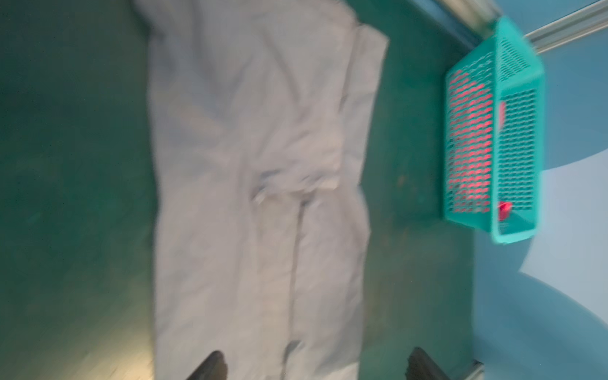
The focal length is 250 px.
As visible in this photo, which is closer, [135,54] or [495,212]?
[135,54]

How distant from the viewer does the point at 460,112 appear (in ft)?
1.50

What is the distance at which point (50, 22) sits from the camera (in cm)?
19.6

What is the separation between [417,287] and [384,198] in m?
0.18

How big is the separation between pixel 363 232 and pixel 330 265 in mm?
73

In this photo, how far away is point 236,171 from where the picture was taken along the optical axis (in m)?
0.26

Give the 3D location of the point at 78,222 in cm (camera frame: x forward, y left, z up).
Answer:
(19.6, 17.1, -2.4)

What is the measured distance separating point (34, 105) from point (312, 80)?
25.0 centimetres

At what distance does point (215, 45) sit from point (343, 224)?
0.24 meters

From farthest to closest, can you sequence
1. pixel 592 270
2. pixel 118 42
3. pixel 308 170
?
pixel 592 270 → pixel 308 170 → pixel 118 42

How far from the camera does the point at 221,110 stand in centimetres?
25.6

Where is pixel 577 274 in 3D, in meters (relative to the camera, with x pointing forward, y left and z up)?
(0.460, -0.562, -0.160)

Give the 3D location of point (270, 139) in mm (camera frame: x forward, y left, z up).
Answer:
(282, 37, 51)

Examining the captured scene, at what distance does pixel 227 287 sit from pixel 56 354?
0.415ft

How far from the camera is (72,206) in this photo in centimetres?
19.6

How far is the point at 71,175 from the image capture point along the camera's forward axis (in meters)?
0.20

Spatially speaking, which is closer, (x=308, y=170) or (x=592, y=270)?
(x=308, y=170)

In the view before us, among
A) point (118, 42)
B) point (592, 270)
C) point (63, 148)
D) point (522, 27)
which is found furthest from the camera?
point (522, 27)

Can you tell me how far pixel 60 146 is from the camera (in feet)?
0.64

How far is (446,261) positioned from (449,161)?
7.72 inches

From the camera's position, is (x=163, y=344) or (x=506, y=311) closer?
(x=163, y=344)

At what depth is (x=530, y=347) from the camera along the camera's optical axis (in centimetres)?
50.3

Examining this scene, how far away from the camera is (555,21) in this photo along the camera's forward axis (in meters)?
0.49
